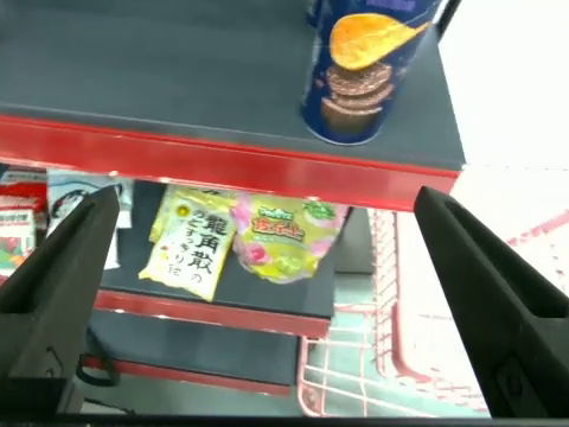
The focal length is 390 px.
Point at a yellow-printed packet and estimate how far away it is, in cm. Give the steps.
Pixel: (190, 253)
Opposite edges: (175, 286), (204, 198)
Size in pixels = √((204 - 175)² + (286 - 198)²) = 93 px
Real size ≈ 17.2 cm
Depth = focal length × real size / size in pixels = 390 × 17.2 / 93 = 72.1 cm
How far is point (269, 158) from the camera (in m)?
0.30
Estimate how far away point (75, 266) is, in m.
0.09
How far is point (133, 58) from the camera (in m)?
0.34
